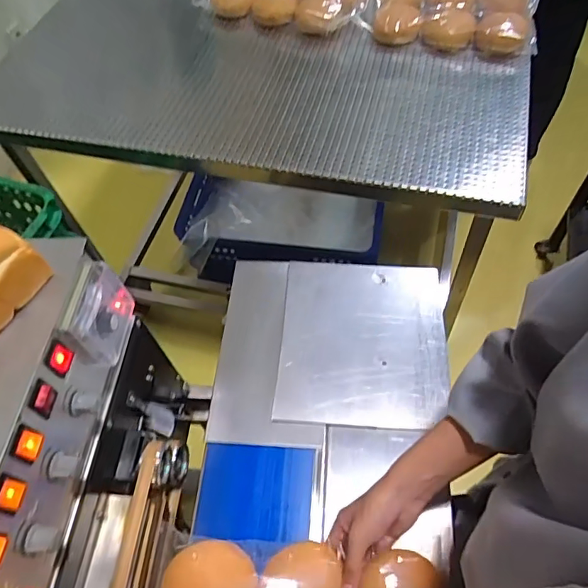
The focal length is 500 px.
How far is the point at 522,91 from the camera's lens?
83.6cm

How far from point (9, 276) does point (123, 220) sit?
45.58 inches

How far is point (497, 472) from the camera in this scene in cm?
56.5

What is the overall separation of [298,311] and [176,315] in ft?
3.071

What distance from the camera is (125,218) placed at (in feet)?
4.970

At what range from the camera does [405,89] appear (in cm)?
87.5

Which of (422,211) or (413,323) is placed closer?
(413,323)

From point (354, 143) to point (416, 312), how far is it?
298mm

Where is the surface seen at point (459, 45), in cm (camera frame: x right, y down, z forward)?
(30.2, -45.4, 88.9)

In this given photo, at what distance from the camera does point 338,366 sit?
66.5 centimetres

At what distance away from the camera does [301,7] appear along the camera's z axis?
0.978 meters

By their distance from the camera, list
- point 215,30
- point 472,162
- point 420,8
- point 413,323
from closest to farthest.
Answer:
point 413,323, point 472,162, point 420,8, point 215,30

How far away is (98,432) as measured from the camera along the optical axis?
1.722ft

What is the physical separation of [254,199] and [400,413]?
43.92 inches

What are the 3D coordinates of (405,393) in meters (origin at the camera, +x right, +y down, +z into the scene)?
(0.144, 0.128, 0.640)

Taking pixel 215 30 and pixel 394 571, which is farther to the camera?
pixel 215 30

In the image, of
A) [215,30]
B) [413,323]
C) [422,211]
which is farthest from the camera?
[422,211]

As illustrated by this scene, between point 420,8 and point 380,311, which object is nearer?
point 380,311

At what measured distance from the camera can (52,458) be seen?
441 mm

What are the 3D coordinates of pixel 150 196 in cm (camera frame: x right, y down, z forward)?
(-41.8, -28.6, 145.6)

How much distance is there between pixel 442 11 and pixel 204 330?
42.27 inches

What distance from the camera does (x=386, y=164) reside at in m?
0.790

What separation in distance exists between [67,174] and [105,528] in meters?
1.118
